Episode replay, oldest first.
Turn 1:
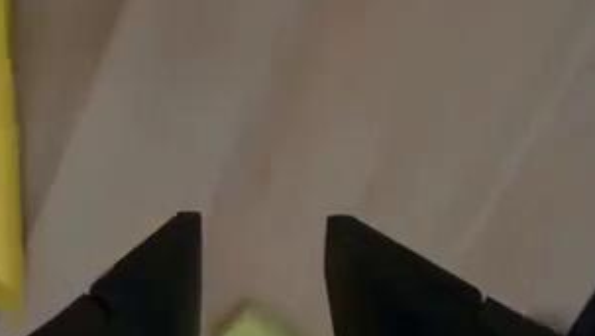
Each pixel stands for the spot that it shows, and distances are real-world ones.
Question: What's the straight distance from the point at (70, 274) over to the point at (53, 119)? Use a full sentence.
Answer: Taking depth into account, the point at (70, 274) and the point at (53, 119) are 53 millimetres apart.

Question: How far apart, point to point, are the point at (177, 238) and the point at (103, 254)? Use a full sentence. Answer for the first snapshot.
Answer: Measured point to point, the point at (177, 238) and the point at (103, 254) are 120 millimetres apart.

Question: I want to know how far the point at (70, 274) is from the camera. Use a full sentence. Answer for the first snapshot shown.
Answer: Looking through the camera, the point at (70, 274) is about 199 millimetres away.

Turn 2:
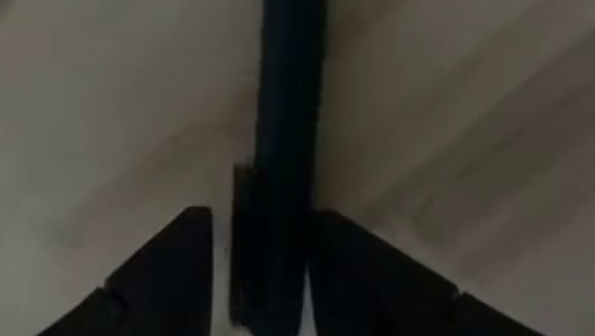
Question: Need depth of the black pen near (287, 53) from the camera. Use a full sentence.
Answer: Seen from the camera, the black pen near (287, 53) lies at a depth of 99 millimetres.

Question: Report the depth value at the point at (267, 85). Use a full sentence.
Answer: Measured from the camera, the point at (267, 85) is 102 millimetres away.

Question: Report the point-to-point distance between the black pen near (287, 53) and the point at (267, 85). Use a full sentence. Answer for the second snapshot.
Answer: The straight-line distance between the black pen near (287, 53) and the point at (267, 85) is 6 millimetres.

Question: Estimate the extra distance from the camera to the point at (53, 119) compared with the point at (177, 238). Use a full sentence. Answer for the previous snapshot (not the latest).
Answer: The distance from the camera to the point at (53, 119) exceeds that to the point at (177, 238) by 88 millimetres.

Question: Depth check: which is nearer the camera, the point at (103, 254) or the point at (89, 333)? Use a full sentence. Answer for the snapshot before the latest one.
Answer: For the point at (103, 254) versus the point at (89, 333), closer to the camera is the point at (89, 333).

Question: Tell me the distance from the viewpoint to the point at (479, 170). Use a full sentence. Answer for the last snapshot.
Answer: Looking through the camera, the point at (479, 170) is about 114 millimetres away.

